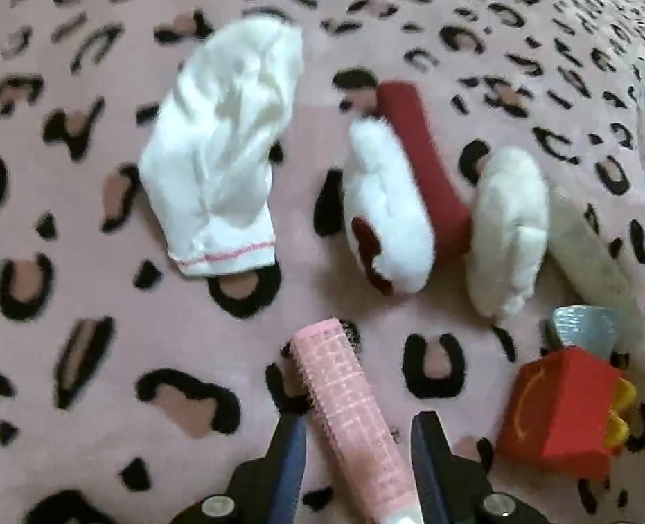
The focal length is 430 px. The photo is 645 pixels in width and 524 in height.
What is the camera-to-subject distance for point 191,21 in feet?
0.783

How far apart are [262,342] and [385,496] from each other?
0.084m

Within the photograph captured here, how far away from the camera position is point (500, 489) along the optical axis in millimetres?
176

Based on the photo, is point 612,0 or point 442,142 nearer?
point 442,142

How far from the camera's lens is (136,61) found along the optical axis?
0.220 m

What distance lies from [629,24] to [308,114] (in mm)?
600

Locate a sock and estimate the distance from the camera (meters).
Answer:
(222, 156), 0.167 meters

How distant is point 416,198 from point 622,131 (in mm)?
265

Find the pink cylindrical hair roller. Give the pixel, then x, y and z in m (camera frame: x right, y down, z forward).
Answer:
(352,417), at (0.012, 0.062, 0.163)

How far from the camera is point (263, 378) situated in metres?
0.178

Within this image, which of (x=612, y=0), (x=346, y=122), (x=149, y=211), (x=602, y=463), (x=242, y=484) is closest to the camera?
(x=242, y=484)

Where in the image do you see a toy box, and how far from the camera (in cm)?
[561, 417], 15.0 cm

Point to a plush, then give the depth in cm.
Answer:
(394,212), 17.2 cm

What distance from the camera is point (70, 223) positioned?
0.183m

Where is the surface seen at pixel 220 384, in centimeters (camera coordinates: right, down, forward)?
(-4.4, 5.1, 17.3)

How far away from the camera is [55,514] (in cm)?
13.2

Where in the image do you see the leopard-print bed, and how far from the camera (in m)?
(23, 336), 0.160 m

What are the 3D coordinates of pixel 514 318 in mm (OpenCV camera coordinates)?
(103, 28, 211)

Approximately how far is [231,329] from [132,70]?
0.165 meters

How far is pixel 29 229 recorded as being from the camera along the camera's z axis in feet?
0.584

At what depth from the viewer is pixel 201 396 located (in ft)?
0.555

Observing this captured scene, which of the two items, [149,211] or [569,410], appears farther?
[149,211]
